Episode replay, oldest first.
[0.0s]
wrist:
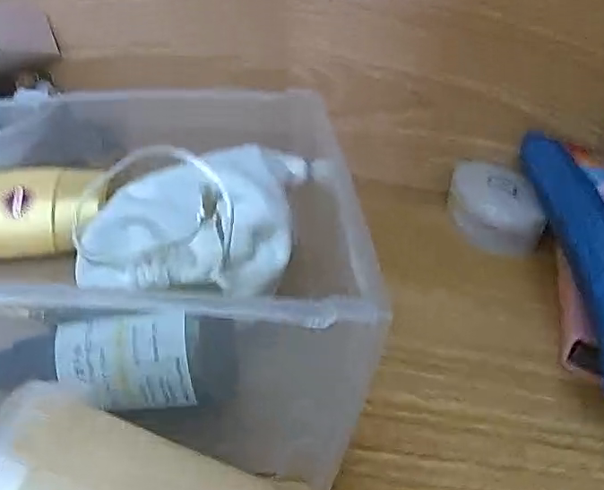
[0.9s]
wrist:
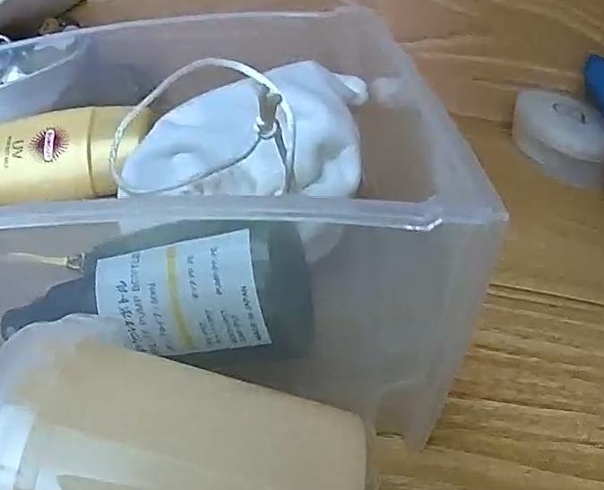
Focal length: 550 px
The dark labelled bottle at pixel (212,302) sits 11.8 centimeters from the camera.
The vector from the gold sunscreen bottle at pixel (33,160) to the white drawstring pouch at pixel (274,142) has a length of 11.6 centimeters.
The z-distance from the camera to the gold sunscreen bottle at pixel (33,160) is 22.0 centimeters.
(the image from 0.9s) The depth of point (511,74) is 31.2 centimeters.
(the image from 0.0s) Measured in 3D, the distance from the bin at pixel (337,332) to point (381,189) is 24.1 centimeters.
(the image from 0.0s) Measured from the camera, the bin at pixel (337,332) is 12.8 centimeters away.
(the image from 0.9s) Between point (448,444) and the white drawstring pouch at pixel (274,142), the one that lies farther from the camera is the white drawstring pouch at pixel (274,142).
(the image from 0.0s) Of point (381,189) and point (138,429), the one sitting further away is point (381,189).
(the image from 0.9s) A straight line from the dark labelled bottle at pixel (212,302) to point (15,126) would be 17.2 centimeters long.
